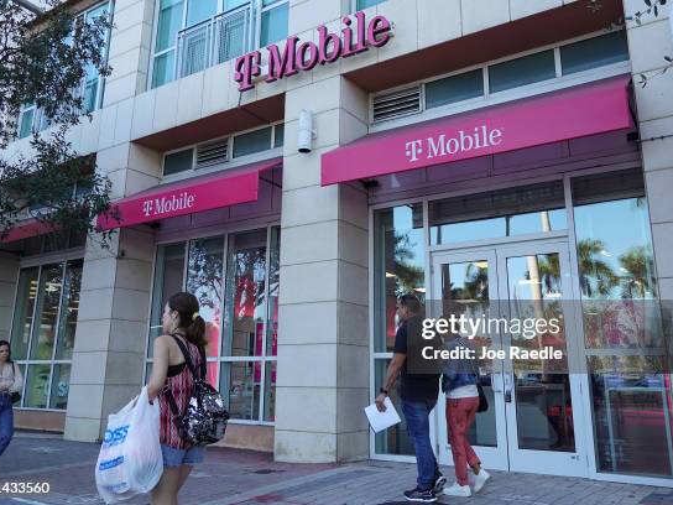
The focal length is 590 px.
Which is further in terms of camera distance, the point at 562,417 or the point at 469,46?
the point at 469,46

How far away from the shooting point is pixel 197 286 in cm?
1123

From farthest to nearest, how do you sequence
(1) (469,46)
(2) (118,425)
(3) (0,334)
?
(3) (0,334), (1) (469,46), (2) (118,425)

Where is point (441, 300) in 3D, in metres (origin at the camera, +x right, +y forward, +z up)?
(1.47, 8.28, -0.67)

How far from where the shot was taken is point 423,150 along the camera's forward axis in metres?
7.41

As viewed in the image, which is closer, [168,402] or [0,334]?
[168,402]

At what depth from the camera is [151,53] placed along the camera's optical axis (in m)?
12.4

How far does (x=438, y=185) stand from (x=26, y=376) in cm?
1064

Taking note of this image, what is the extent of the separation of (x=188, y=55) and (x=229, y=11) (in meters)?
1.24

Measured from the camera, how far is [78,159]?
10582mm

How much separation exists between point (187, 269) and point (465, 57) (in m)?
6.36

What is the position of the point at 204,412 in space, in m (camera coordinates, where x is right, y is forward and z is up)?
(-0.87, 3.90, -1.06)

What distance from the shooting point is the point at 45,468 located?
805 cm

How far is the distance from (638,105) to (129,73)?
31.9ft

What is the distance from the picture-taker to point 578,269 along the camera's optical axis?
287 inches

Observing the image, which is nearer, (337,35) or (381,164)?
(381,164)

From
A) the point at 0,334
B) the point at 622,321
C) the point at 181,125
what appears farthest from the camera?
the point at 0,334

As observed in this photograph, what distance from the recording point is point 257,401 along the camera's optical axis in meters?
9.83

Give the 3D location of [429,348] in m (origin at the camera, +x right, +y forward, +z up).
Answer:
(0.90, 5.67, -0.92)

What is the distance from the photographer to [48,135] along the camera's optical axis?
13.2 metres

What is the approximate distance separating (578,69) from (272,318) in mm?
5931

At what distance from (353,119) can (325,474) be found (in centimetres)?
521

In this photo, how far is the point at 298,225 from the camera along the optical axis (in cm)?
896
